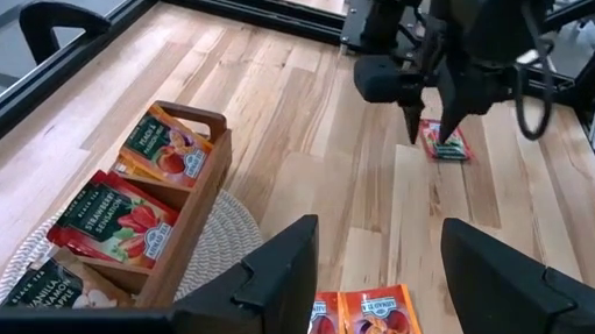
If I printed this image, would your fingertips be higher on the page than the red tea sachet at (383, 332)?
yes
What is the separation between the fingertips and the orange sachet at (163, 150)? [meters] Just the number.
0.292
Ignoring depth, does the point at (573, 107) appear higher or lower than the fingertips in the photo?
higher
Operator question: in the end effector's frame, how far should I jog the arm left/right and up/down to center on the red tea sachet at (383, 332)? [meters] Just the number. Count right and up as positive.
(0.015, -0.186)
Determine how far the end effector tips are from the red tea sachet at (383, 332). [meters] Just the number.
0.246
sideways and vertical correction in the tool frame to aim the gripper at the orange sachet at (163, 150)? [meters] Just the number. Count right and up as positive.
(-0.181, -0.042)
